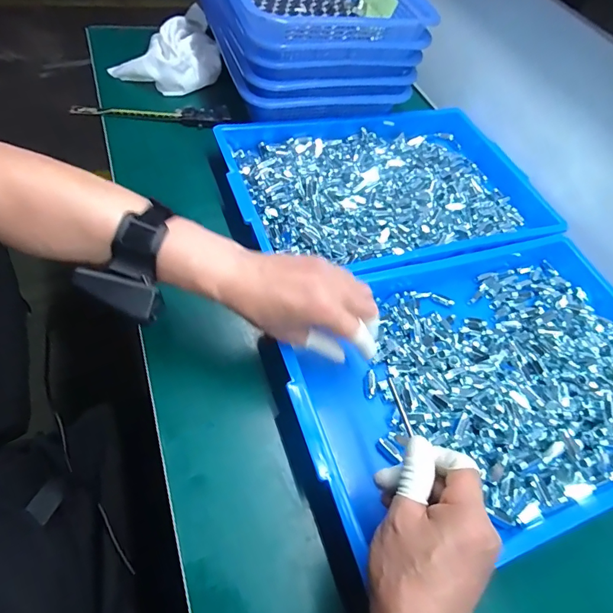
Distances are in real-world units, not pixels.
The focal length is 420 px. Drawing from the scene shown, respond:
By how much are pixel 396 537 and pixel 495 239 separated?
39.1cm

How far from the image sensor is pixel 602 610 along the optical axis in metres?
0.363

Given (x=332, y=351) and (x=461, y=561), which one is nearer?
(x=461, y=561)

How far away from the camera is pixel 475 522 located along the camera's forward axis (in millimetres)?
255

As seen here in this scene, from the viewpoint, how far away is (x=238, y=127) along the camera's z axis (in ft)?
1.913

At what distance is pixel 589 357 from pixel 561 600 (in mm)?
233

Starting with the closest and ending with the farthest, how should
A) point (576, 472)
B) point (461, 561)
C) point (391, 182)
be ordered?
point (461, 561) → point (576, 472) → point (391, 182)

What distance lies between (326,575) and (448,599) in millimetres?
119

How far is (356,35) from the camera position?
0.532 meters

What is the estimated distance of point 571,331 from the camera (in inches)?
18.52

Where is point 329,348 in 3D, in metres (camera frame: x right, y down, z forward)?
(0.022, 0.039, 0.389)

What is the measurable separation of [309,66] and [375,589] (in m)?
0.570

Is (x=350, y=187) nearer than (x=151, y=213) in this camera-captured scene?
No

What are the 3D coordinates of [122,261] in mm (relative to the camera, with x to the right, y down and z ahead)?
(-151, -37, 340)

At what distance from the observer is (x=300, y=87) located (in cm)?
56.6

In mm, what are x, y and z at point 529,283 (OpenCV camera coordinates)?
(287, -30, 535)

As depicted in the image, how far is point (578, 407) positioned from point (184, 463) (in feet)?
1.261

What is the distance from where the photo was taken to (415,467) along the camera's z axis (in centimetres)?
29.5

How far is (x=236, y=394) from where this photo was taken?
401 millimetres

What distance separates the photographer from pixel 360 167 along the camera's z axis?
0.596m

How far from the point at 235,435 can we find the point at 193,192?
1.324 ft

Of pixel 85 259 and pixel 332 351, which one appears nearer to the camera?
pixel 85 259

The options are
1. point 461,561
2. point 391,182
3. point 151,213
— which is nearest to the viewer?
point 461,561
